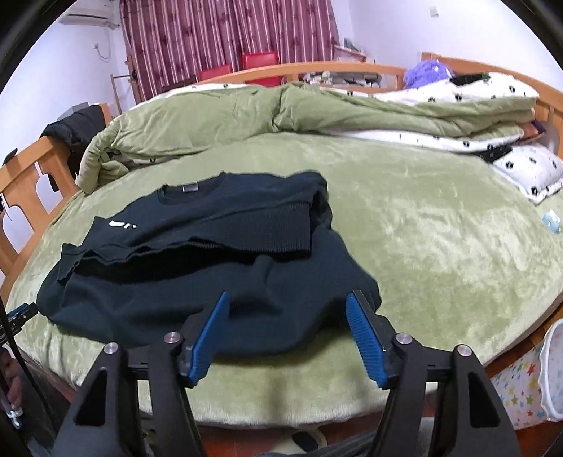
From where this photo was taken, how far away is pixel x=170, y=298 (millimetres)? Tell me briefly.
Approximately 212 mm.
what depth is pixel x=432, y=167 at
Use millimetres. Answer in a sentence.
Pixel x=432, y=167 sits about 425 mm away.
Along the optical axis, what's the offset from pixel x=302, y=387 to pixel x=475, y=184 (millimetres)? Answer in a sentence.
Pixel x=475, y=184 is farther by 190 mm.
Which is farther out, pixel x=287, y=369 or pixel x=357, y=55? Answer in a sentence.
Pixel x=357, y=55 is further away.
